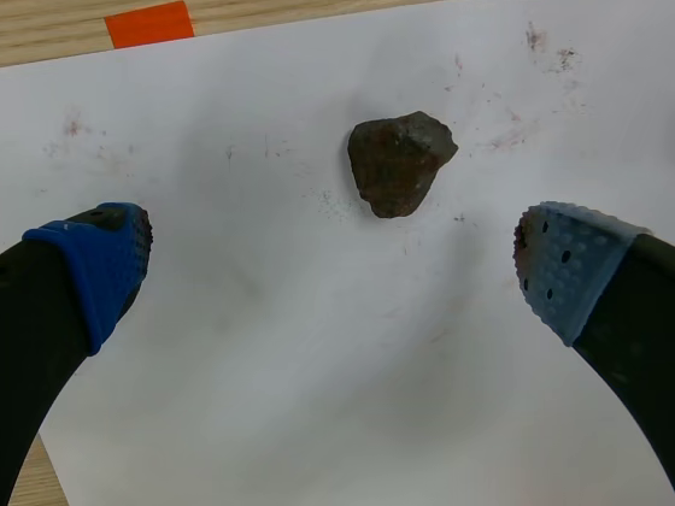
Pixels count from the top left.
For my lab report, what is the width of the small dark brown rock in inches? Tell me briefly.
Just about 1.0 inches.
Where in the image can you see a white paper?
(265, 351)
